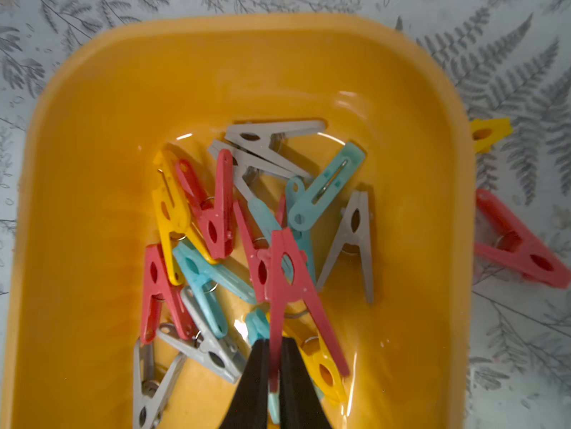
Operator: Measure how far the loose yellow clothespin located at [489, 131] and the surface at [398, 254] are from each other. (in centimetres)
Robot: Approx. 7.6 cm
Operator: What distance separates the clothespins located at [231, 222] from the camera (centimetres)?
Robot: Approx. 13.6 cm
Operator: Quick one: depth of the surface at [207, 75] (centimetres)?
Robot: Approx. 11.1 cm
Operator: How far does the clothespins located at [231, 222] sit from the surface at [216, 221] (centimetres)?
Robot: Approx. 1.0 cm
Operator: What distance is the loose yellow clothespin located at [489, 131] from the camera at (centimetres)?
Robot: Approx. 12.7 cm
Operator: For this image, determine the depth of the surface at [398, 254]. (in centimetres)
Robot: Approx. 11.9 cm
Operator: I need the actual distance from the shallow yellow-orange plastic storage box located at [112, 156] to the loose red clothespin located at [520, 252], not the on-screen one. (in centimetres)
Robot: Approx. 21.4 cm
